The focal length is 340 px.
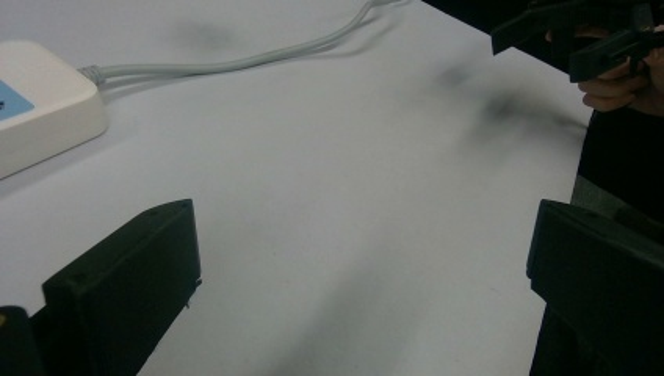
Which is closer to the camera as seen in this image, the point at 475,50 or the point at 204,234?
the point at 204,234

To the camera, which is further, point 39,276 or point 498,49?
point 498,49

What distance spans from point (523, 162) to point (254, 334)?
28.0 centimetres

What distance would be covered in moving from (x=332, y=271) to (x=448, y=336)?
7.1 cm

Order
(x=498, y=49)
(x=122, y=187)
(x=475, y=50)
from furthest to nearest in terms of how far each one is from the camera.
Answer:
(x=475, y=50) > (x=498, y=49) > (x=122, y=187)

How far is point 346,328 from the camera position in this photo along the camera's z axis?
17.0 cm

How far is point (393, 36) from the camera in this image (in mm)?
417

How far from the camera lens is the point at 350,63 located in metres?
0.346

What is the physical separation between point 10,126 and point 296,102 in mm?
177

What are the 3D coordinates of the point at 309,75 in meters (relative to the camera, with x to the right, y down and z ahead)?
(-0.021, -0.103, 0.312)

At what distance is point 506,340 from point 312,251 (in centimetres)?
11.9

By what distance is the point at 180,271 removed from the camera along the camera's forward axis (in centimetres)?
7.8

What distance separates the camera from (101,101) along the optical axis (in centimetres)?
19.6

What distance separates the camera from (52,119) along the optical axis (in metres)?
0.175

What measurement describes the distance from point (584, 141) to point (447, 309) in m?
0.312

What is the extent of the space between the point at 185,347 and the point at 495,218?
0.218 metres

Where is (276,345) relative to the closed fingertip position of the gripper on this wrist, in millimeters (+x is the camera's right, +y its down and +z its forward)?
(-35, 65, 43)

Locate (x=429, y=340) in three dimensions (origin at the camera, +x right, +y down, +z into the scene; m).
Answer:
(0.051, 0.080, 0.177)

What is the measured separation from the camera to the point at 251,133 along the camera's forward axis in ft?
0.799

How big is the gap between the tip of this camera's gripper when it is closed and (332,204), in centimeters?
10.8

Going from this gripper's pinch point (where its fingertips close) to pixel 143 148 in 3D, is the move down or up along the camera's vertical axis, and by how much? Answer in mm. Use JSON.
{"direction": "up", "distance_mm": 32}

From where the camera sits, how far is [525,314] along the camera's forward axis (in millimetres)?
203

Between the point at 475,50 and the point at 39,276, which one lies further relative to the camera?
the point at 475,50

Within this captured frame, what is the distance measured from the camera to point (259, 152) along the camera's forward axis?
0.233 m

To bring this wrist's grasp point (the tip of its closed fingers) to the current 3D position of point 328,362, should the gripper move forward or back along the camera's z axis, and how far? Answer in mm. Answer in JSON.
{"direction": "forward", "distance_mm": 44}

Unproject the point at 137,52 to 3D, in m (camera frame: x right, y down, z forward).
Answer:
(-0.156, -0.109, 0.270)

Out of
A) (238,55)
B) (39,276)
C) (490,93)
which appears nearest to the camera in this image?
(39,276)
